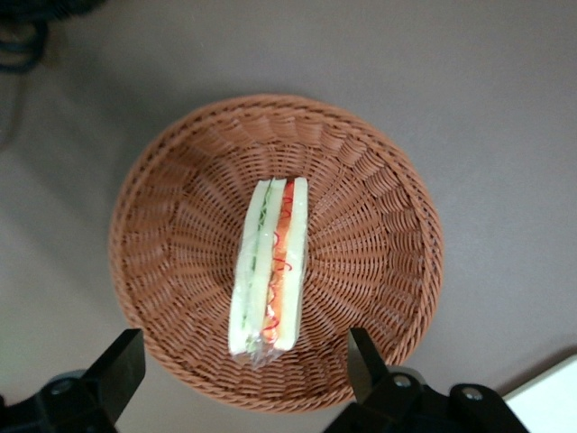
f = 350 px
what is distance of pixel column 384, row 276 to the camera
about 13.6 in
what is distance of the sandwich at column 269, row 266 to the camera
about 10.4 in
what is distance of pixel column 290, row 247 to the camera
about 10.7 in
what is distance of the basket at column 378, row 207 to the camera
about 13.0 in
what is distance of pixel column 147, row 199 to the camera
about 12.5 in
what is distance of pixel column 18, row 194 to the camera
about 14.5 in
